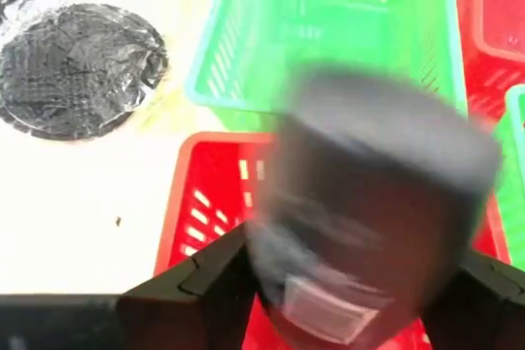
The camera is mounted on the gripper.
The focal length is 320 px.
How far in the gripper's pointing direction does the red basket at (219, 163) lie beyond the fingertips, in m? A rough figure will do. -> Approx. 0.02 metres.
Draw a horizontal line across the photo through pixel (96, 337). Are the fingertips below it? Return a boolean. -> False.
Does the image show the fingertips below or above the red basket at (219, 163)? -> The fingertips appear below the red basket at (219, 163) in the image.
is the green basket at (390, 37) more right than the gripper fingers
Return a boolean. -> True
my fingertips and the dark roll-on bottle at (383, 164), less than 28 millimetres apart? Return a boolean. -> False
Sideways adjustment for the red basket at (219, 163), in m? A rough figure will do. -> About 0.04 metres to the left.
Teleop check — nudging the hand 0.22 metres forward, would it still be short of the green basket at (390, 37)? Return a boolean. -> False
